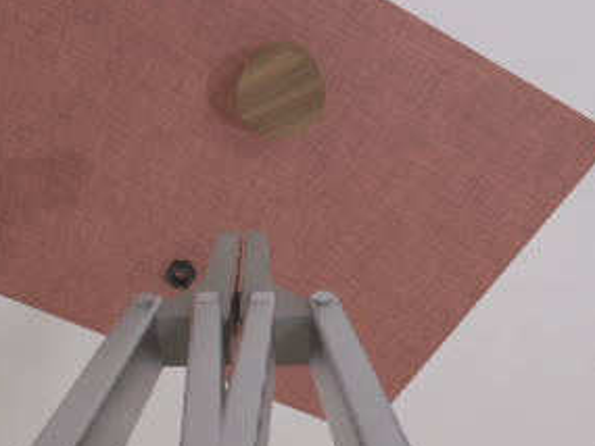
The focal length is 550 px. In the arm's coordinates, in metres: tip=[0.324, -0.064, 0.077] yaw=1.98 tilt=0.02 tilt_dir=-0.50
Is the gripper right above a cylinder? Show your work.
Cylinder: at (280, 90)
Spot straight below the gripper: (258, 116)
Gap right in the picture ≈ 0.012 m
Gap up in the picture ≈ 0.021 m
Picture right, in the arm's axes = (cos(yaw), sin(yaw)) = (cos(1.98), sin(1.98)) = (-0.398, 0.917)
Picture up, in the arm's axes = (-sin(yaw), cos(yaw)) = (-0.917, -0.398)
Move = gap right × picture right + gap up × picture up = 0.012 × (-0.398, 0.917) + 0.021 × (-0.917, -0.398) = (-0.024, 0.003) m
New position = tip + move = (0.324, -0.064) + (-0.024, 0.003) = (0.300, -0.061) m
Length of the move = √((-0.024)² + 0.003²) = 0.024 m
Lined up (within 0.02 m)? 0.024 ≥ 0.02, so no
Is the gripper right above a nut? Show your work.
Nut: at (176, 280)
Spot straight below the gripper: (258, 116)
Gap right in the picture ≈ -0.054 m
Gap up in the picture ≈ -0.104 m
Picture right, in the arm's axes = (cos(yaw), sin(yaw)) = (cos(1.98), sin(1.98)) = (-0.398, 0.917)
Picture up, in the arm's axes = (-sin(yaw), cos(yaw)) = (-0.917, -0.398)
Move = gap right × picture right + gap up × picture up = -0.054 × (-0.398, 0.917) + (-0.104) × (-0.917, -0.398) = (0.117, -0.008) m
New position = tip + move = (0.324, -0.064) + (0.117, -0.008) = (0.441, -0.072) m
Length of the move = √(0.117² + (-0.008)²) = 0.117 m
Lined up (within 0.02 m)? 0.117 ≥ 0.02, so no
